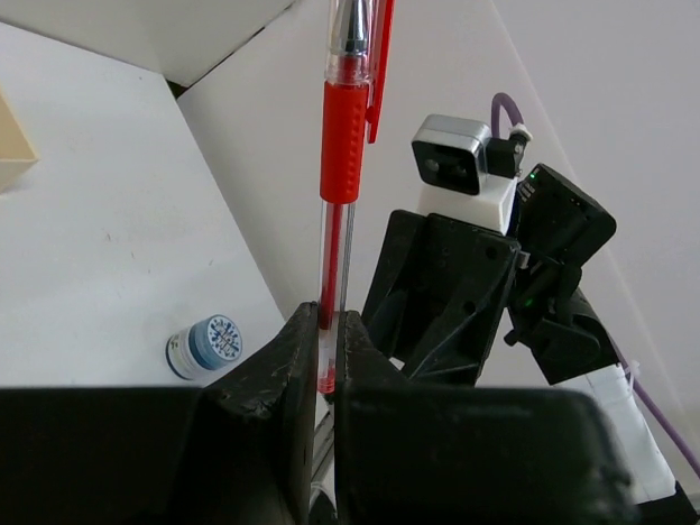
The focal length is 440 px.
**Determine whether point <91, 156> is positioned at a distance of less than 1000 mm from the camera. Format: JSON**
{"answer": true}

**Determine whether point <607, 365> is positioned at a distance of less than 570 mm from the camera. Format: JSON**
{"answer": true}

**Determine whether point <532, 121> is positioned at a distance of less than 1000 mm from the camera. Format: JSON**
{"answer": true}

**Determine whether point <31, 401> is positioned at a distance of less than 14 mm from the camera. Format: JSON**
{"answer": false}

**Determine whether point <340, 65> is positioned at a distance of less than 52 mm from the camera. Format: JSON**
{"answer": false}

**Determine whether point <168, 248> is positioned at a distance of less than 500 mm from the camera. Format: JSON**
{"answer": false}

